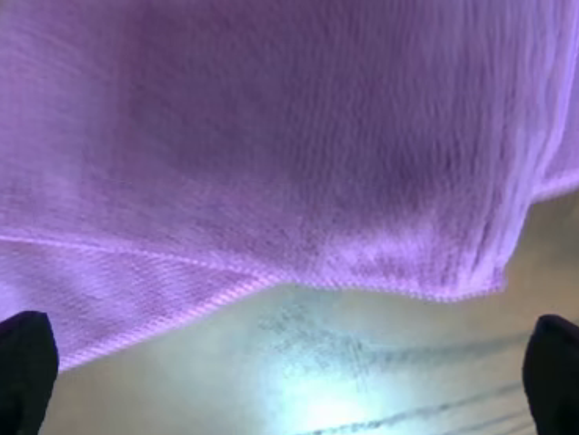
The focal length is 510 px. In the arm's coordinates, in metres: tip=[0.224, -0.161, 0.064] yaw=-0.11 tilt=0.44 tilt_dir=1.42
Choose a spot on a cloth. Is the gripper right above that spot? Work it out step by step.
Cloth: at (280, 76)
Where the gripper would land: (278, 259)
Offset right in the picture ≈ -0.001 m
Offset up in the picture ≈ 0.060 m
Picture right, in the arm's axes = (cos(yaw), sin(yaw)) = (cos(-0.11), sin(-0.11)) = (0.994, -0.110)
Picture up, in the arm's axes = (-sin(yaw), cos(yaw)) = (0.110, 0.994)
Move = offset right * picture right + offset up * picture up = -0.001 * (0.994, -0.110) + 0.060 * (0.110, 0.994) = (0.006, 0.060) m
Goal = tip + move = (0.224, -0.161) + (0.006, 0.060) = (0.230, -0.101) m
Distance to move = sqrt(0.006^2 + 0.060^2) = 0.060 m
Lined up (within 0.02 m)? 0.060 >= 0.02, so no
